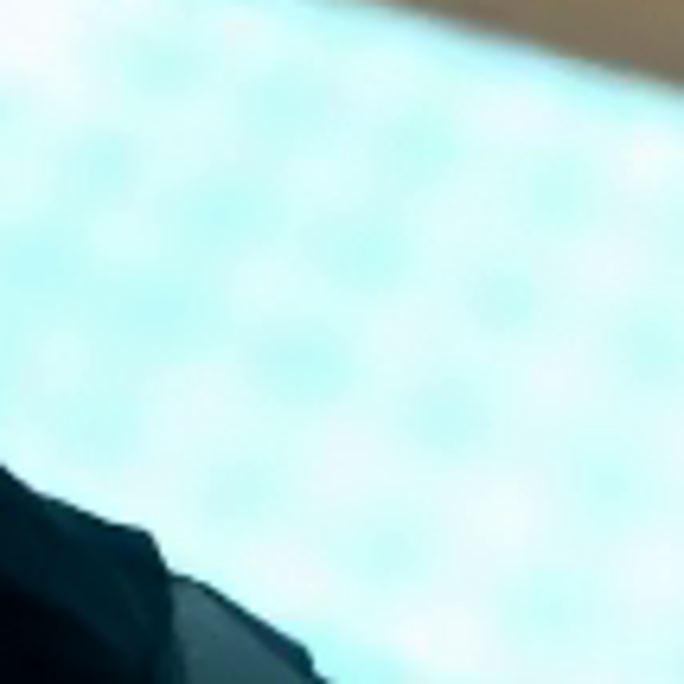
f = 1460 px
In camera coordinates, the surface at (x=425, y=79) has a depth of 73.4 cm.
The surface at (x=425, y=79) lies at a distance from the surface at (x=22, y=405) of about 25.6 cm.
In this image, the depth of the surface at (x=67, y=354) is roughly 66.6 cm.
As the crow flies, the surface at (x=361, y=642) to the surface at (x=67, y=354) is 18.6 cm.
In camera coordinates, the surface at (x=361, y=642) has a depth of 61.4 cm.
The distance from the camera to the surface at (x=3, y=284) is 68.0 cm.
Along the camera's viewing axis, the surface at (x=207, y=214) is 69.9 cm out.
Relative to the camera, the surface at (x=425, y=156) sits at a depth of 71.5 cm.
